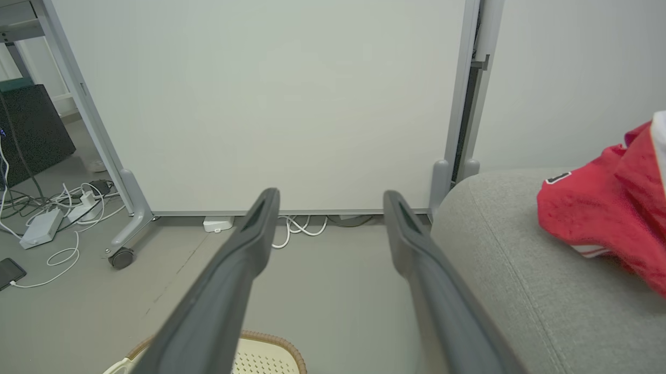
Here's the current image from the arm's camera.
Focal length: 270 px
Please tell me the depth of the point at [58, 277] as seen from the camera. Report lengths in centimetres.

75.3 centimetres.

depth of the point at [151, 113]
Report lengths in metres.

0.702 metres.

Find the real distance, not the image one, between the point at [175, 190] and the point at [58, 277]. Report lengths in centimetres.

42.8 centimetres.

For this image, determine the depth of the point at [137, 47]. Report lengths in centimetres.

61.5 centimetres.

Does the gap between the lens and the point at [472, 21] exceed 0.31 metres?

Yes.

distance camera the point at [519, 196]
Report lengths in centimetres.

35.9 centimetres.

